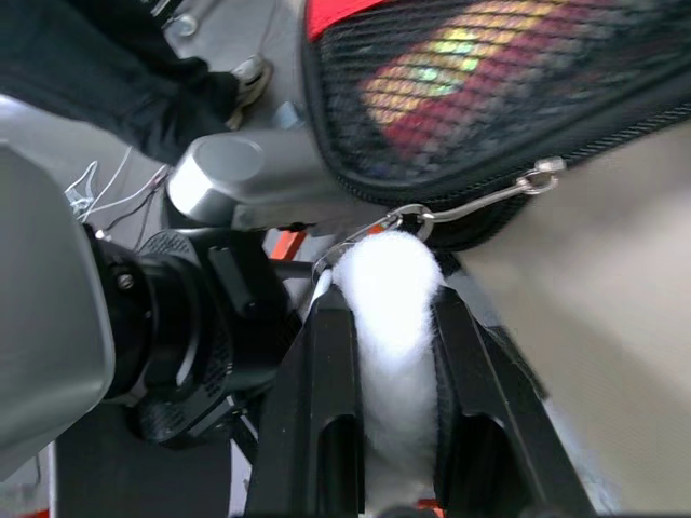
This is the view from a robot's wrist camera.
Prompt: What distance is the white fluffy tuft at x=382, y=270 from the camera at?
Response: I'd estimate 0.081 m.

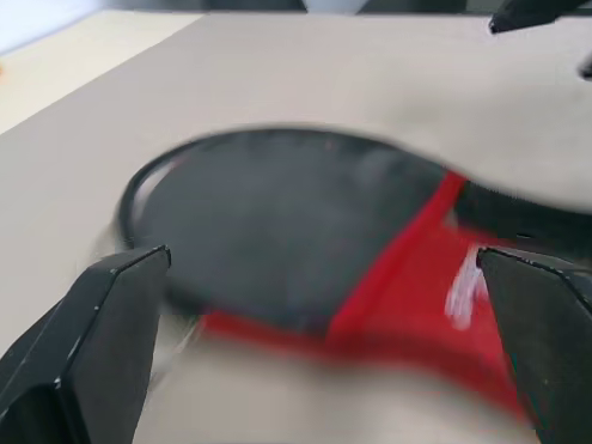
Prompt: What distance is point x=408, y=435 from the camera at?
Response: I'd estimate 0.168 m.

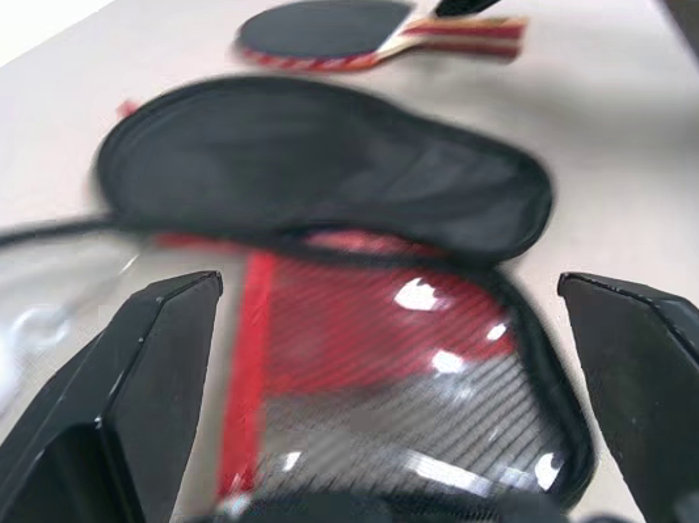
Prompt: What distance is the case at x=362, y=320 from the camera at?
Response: I'd estimate 0.207 m.

